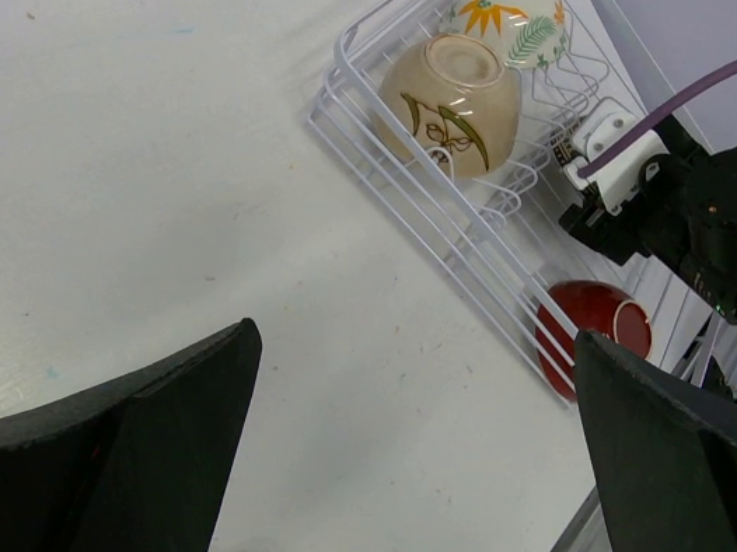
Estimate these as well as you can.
To be in line with the beige bowl @ (449, 88), the fingertips should slide 0.4 inches to the right.
Measured against the claw, the red bowl @ (596, 306) lies right.
The axial distance from the jaws to the beige bowl @ (449, 88) is 10.2 inches.
The along-axis distance from the fingertips to the red bowl @ (596, 306) works out to 8.0 inches.
